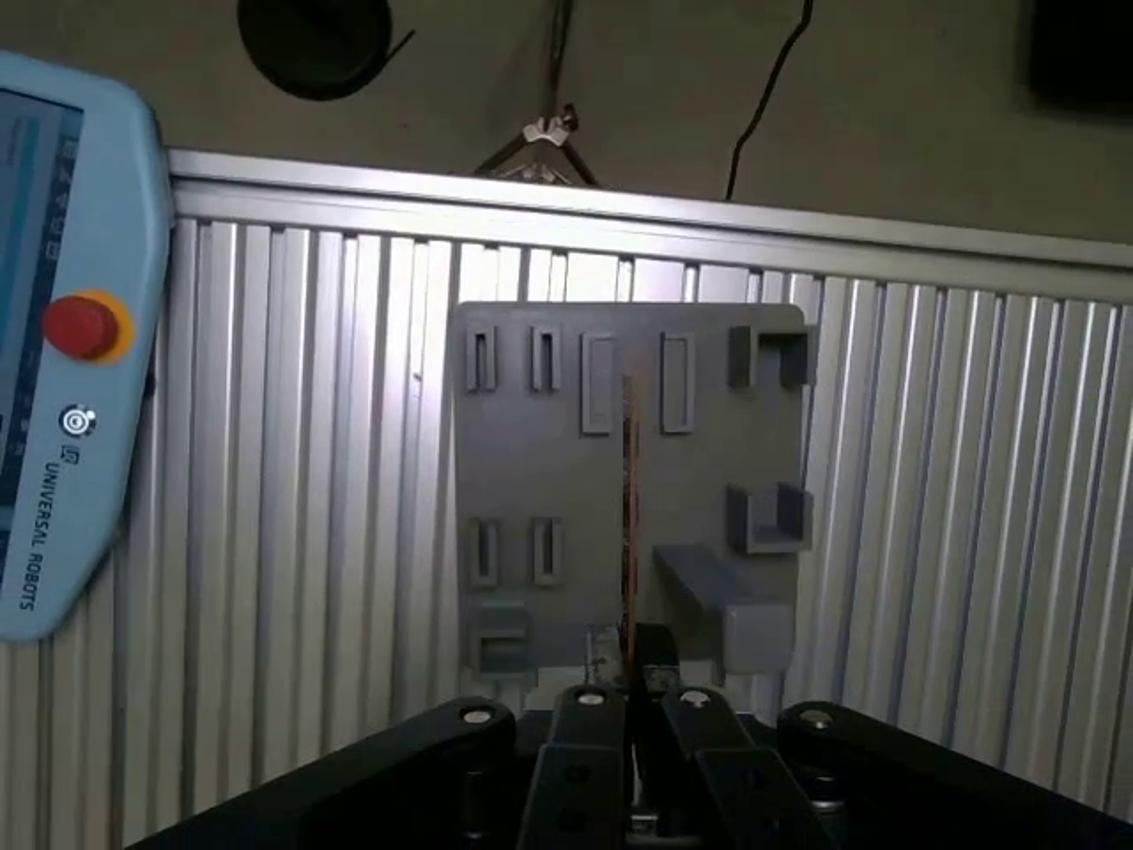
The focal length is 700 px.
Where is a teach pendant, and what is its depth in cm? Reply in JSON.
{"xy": [53, 355], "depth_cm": 34.8}
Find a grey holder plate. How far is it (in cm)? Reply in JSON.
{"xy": [533, 461], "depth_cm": 40.3}
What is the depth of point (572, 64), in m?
1.150
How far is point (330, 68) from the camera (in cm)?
112.8
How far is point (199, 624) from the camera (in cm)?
40.0
